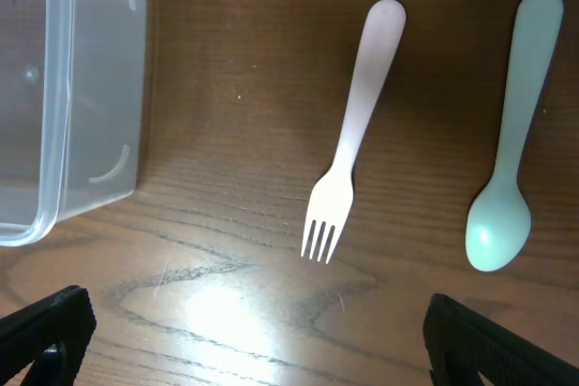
1. If the gripper were moved 300 millimeters forward, would its fingertips pass beyond the pale green spoon at (498,224)?
yes
2. With the container at (28,64) as the fixed target, is the pale pink plastic fork at (331,199) moved down or up in the image?
up
3. Hey, if I nudge the gripper 100 millimeters forward, are the fingertips going to end up past the container at (28,64)?
no
4. left or right: which way does the pale pink plastic fork at (331,199) go to reach the pale green spoon at (498,224)?
right
5. Which way, left or right, should the pale green spoon at (498,224) be dragged across the image to reach the container at (28,64)?
left
6. In the image, should the pale green spoon at (498,224) move up or down to reach the container at (28,64)?
up
7. Will moving the gripper forward by 60 millimeters undershoot the pale pink plastic fork at (331,199) at the fingertips?
yes
